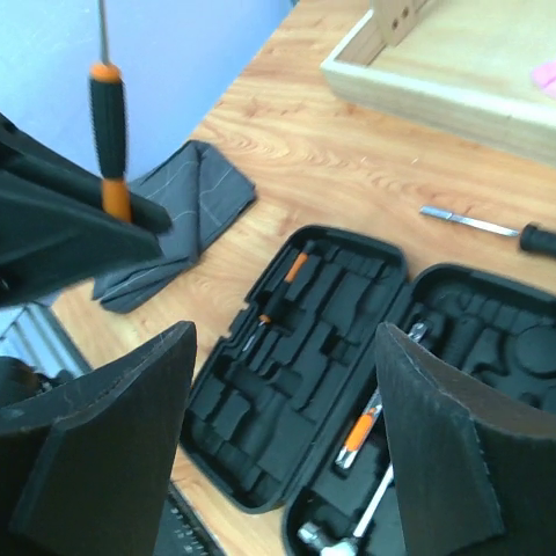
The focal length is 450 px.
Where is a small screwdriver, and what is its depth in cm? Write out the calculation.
Location: (107, 86)
Opposite edges: (92, 112), (124, 110)
Size in the image = √((124 - 92)² + (112 - 110)²) = 32 px
Real size ≈ 1.2 cm
Distance from the camera = focal length · real size / size in the image = 450 · 1.2 / 32 = 16.9 cm
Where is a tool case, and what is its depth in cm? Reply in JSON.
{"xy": [275, 405], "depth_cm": 39.9}
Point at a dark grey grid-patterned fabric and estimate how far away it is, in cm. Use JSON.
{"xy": [199, 188], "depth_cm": 63.2}
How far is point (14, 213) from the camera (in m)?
0.187
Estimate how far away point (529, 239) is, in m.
0.356
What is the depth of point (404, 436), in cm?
11.0
